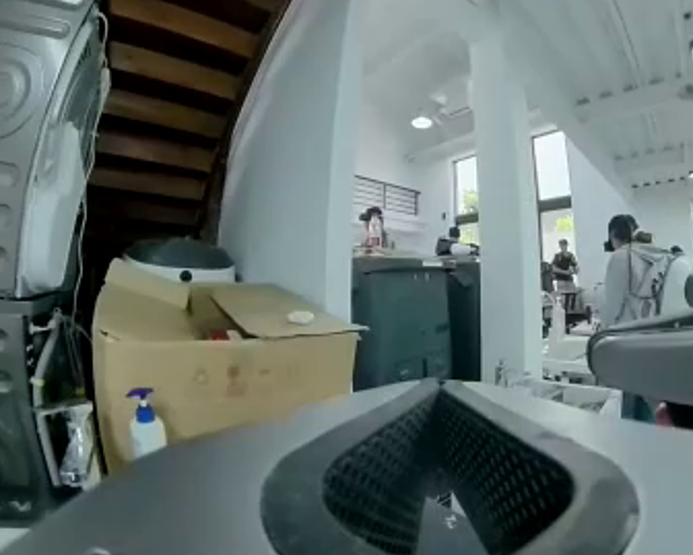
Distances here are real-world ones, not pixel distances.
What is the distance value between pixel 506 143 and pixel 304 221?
41.25 inches

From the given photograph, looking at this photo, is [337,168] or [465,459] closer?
[465,459]

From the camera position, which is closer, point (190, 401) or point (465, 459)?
point (465, 459)

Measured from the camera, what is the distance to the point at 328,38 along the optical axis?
3.624 feet

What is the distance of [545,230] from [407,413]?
20.040 ft

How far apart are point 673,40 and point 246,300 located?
10.214ft

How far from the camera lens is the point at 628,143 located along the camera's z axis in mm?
2645

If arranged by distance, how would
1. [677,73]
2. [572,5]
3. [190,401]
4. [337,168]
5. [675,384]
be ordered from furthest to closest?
[677,73], [572,5], [337,168], [190,401], [675,384]

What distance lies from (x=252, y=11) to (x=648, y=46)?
107.62 inches

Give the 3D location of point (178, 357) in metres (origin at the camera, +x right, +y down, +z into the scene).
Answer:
(-0.306, 0.148, 0.561)

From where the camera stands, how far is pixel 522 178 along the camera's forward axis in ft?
4.198

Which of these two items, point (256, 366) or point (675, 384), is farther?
point (256, 366)

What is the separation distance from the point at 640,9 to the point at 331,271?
247.1 centimetres

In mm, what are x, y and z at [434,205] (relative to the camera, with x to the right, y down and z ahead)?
(1743, -1460, 5986)

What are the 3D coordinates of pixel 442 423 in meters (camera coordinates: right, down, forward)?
(0.031, 0.052, 0.102)

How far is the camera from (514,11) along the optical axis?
4.350ft

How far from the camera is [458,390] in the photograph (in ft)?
0.326

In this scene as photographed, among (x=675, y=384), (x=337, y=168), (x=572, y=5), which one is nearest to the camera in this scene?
(x=675, y=384)

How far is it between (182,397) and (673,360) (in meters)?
0.677

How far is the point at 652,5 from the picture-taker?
0.859 meters

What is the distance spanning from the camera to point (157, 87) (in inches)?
62.03

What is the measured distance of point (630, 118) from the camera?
2.141 m

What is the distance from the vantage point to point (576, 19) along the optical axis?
1.231 m
